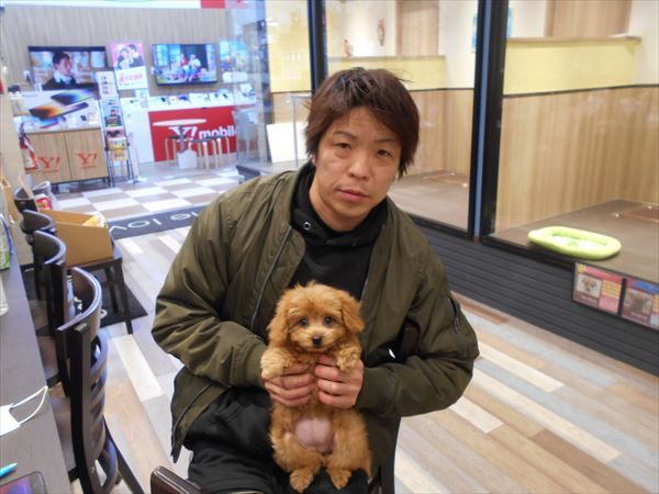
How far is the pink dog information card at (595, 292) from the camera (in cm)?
228.2
